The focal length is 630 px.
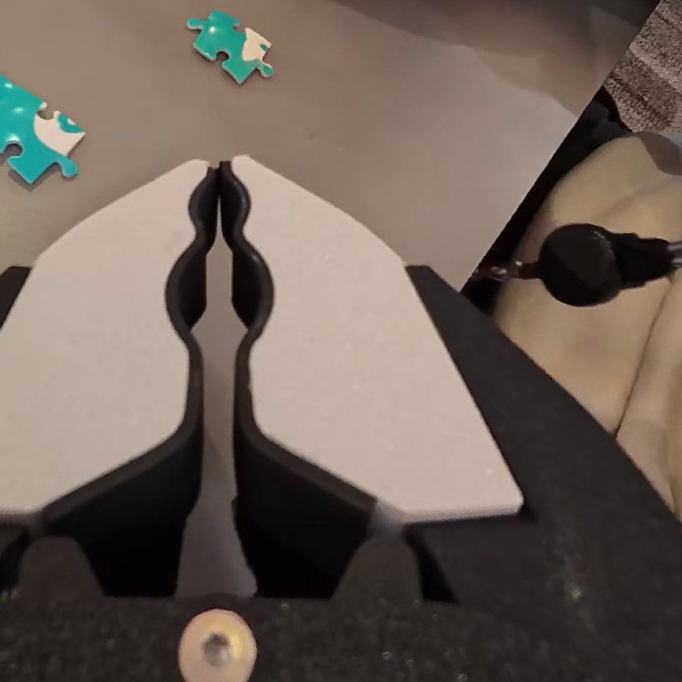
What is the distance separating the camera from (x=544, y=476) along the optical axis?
2.97 inches

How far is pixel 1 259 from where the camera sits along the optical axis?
6.93 inches

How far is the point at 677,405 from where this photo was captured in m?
0.297

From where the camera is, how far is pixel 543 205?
14.40 inches

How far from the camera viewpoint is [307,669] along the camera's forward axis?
54 millimetres

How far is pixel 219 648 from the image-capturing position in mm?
57

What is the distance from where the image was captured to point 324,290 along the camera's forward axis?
0.092 meters

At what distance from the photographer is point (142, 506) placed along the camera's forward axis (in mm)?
71

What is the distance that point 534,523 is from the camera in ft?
0.234
